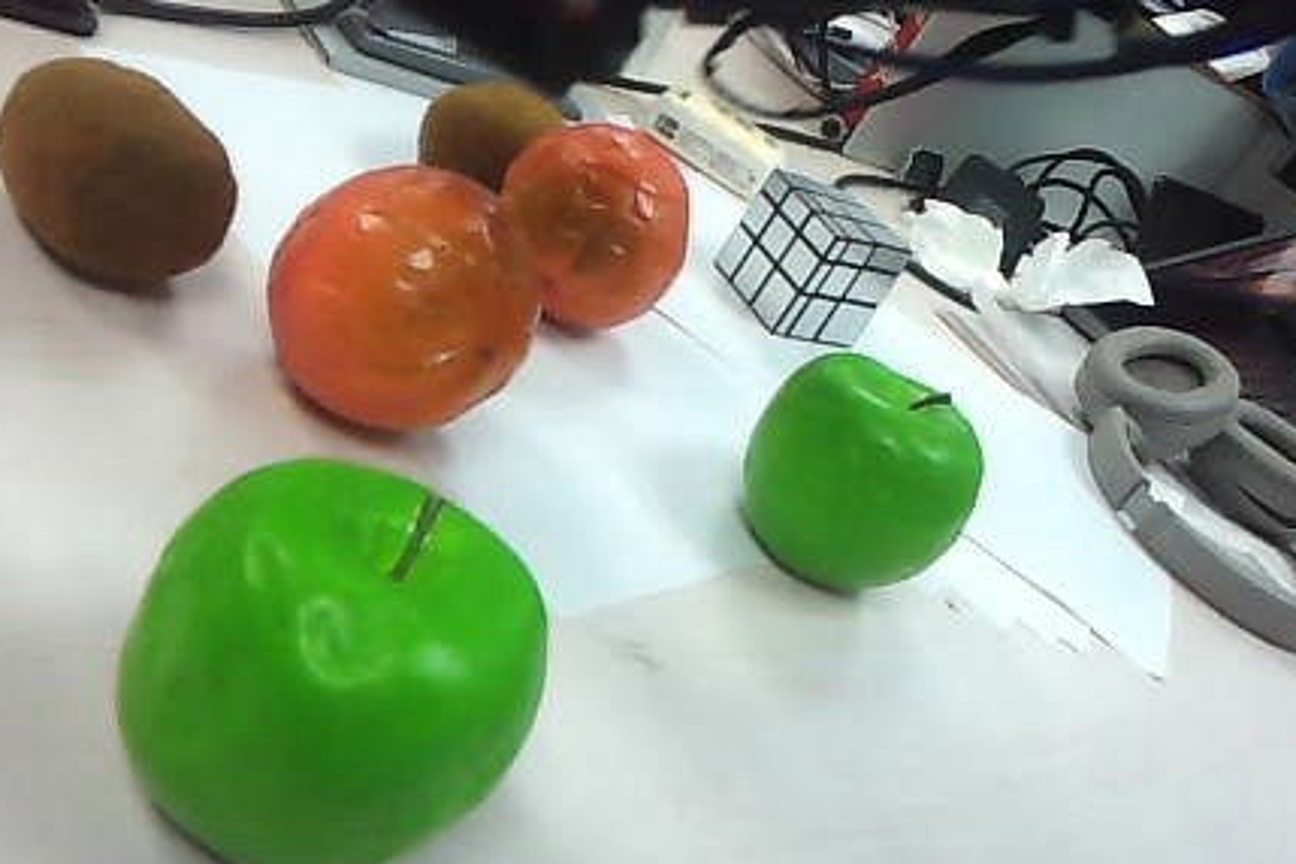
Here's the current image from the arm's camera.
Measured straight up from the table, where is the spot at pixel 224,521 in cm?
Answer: It's 5.7 centimetres up.
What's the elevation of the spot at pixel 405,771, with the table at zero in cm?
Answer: It's 4.7 centimetres up.
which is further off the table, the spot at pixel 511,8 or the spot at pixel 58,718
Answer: It's the spot at pixel 511,8.
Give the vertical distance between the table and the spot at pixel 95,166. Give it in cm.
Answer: Its height is 3.3 centimetres.
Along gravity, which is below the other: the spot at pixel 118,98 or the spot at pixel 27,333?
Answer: It's the spot at pixel 27,333.
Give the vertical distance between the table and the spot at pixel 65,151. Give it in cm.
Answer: Its height is 3.2 centimetres.
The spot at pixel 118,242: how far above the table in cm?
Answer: Its height is 1.9 centimetres.
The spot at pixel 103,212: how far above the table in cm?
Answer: It's 2.5 centimetres up.
